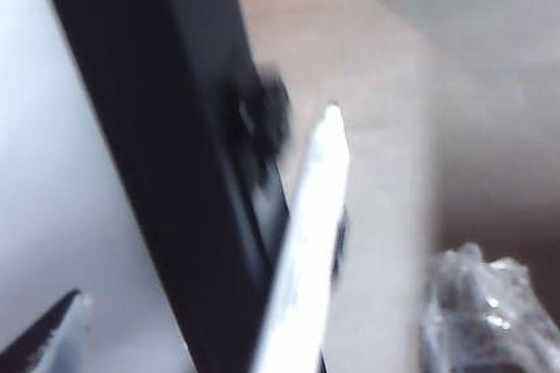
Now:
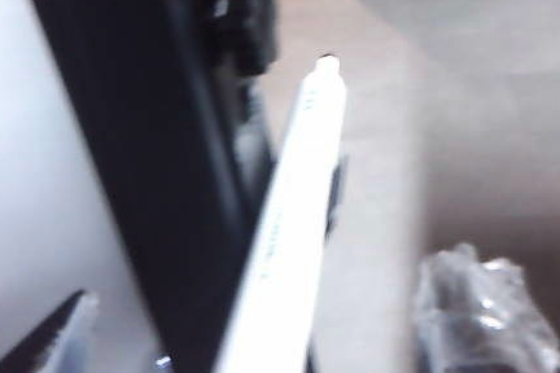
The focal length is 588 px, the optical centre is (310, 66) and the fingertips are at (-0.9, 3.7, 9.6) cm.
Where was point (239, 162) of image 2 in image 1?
[258, 220]
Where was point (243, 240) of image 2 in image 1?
[262, 289]
